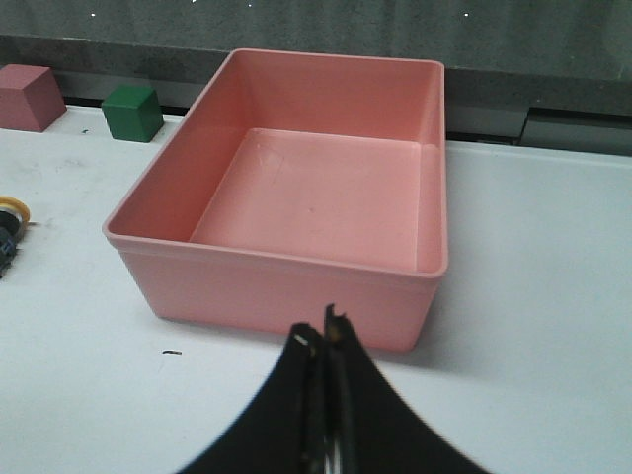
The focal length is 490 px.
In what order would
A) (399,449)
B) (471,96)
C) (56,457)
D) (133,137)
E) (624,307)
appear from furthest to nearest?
(133,137)
(471,96)
(624,307)
(56,457)
(399,449)

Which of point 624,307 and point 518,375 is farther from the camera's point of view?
point 624,307

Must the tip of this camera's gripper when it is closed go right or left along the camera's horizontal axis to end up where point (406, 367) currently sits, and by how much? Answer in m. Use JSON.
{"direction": "right", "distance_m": 0.069}

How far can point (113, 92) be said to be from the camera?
23.56 inches

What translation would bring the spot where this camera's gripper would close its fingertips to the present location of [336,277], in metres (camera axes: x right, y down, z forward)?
(0.013, 0.003, 0.211)

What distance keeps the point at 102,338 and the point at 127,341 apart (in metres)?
0.022

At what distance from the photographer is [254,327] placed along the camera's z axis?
0.396 m

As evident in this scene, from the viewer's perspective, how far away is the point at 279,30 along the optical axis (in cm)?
61.8

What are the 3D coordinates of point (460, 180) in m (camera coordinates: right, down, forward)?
(0.165, -0.051, 0.544)

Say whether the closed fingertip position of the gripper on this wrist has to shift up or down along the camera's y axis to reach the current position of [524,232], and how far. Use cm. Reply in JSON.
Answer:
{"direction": "up", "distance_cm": 2.5}

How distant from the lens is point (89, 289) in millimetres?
439

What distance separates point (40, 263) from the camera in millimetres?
463

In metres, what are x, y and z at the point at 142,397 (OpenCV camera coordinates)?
(-0.126, 0.128, 0.364)

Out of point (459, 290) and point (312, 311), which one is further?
point (459, 290)

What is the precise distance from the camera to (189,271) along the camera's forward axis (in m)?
0.354

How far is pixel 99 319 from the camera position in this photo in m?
0.416

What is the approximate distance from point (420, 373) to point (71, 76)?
0.573m

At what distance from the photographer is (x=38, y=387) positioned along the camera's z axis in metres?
0.371

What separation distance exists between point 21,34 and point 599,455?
2.439 feet

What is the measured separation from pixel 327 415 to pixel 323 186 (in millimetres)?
446

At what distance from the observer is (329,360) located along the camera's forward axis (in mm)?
95

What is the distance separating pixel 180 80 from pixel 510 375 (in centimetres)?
49.7

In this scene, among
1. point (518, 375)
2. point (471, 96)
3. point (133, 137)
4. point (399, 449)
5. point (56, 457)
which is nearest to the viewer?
point (399, 449)

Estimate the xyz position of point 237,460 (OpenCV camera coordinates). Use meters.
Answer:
(-0.010, 0.031, 0.064)

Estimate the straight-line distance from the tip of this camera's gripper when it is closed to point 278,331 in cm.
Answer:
28.3

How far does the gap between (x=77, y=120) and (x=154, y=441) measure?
0.462m

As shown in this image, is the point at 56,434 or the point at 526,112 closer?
the point at 56,434
